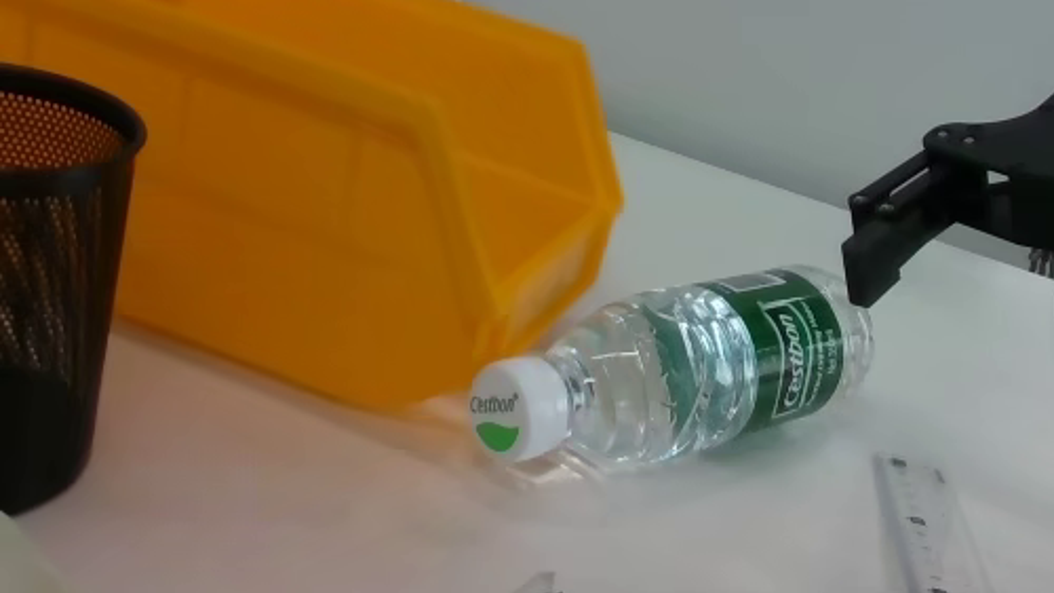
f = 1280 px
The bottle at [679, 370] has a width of 6 centimetres.
